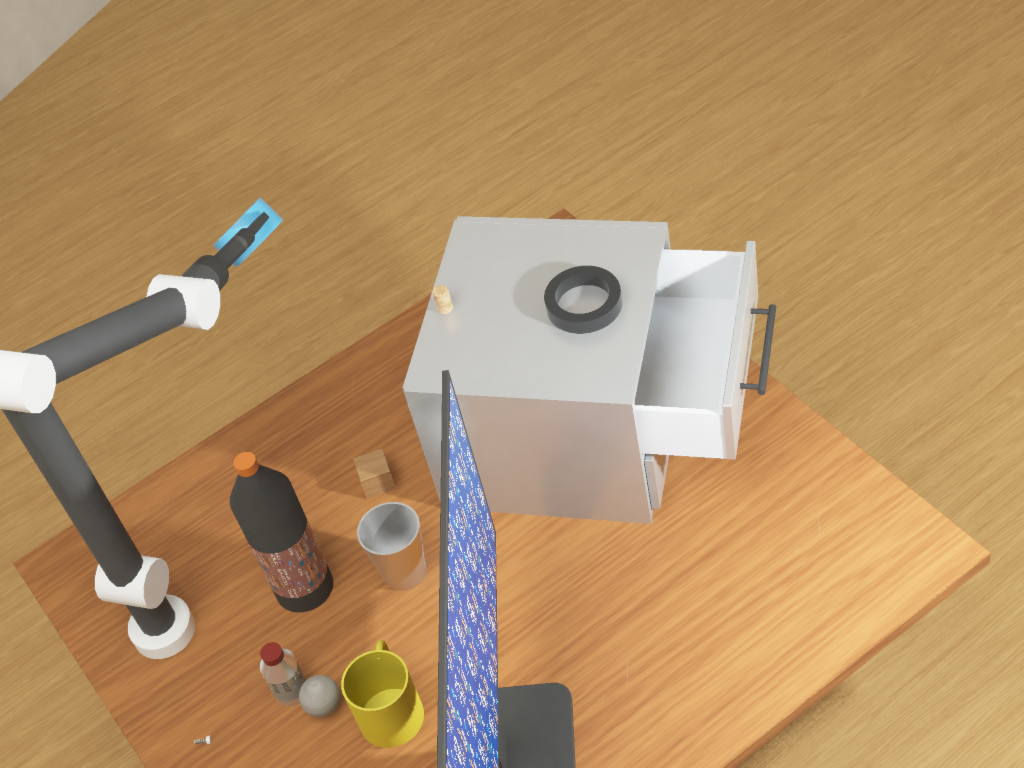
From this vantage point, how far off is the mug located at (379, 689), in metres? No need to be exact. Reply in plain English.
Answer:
Somewhere near 2.2 metres.
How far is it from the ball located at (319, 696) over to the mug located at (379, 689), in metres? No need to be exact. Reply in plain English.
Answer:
About 0.1 metres apart.
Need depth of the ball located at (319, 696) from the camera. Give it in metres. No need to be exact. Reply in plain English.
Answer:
Roughly 2.2 metres.
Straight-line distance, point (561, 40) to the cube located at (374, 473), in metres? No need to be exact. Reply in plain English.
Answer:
About 2.3 metres, straight-line.
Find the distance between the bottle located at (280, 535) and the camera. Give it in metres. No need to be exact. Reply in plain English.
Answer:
Close to 2.2 metres.
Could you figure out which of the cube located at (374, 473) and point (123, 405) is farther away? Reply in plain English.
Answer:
Point (123, 405), it's more distant.
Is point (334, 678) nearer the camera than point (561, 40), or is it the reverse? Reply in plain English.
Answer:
Point (334, 678) is nearer the lens.
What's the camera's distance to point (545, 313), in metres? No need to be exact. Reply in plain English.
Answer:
Estimated at 2.2 metres.
